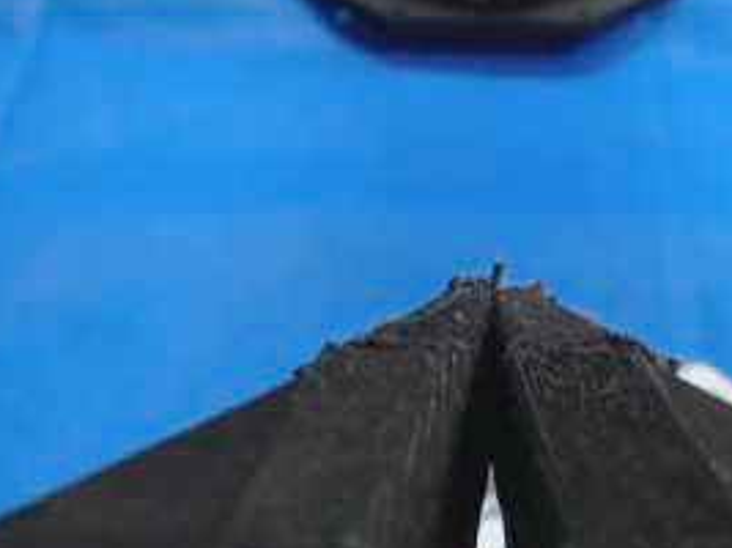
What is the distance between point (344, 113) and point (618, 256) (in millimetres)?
149

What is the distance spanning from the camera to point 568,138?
714 mm

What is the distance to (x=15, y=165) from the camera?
70.4 centimetres

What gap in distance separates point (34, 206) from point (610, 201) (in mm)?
222

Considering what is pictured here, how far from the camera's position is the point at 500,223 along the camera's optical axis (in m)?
0.663

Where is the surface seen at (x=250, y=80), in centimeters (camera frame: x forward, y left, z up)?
(75.8, 5.0, 8.4)

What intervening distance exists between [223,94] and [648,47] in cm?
19.0

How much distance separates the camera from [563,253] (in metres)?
0.646

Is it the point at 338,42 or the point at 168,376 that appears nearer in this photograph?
the point at 168,376

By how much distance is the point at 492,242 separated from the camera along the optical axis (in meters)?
0.652

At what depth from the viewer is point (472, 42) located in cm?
77.9

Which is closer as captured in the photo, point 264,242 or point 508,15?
point 264,242

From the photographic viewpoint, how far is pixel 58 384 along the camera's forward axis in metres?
0.586

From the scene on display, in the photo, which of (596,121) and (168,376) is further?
(596,121)

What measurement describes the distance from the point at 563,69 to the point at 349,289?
0.612 ft

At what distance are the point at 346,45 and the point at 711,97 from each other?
0.539 ft

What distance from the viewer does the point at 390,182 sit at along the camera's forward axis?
68.9cm

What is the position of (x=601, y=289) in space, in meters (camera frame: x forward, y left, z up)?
(0.627, -0.085, -0.005)

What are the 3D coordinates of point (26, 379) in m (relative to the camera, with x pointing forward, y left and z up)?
(0.589, 0.113, -0.035)

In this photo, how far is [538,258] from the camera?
2.108 ft

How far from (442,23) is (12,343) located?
10.31 inches
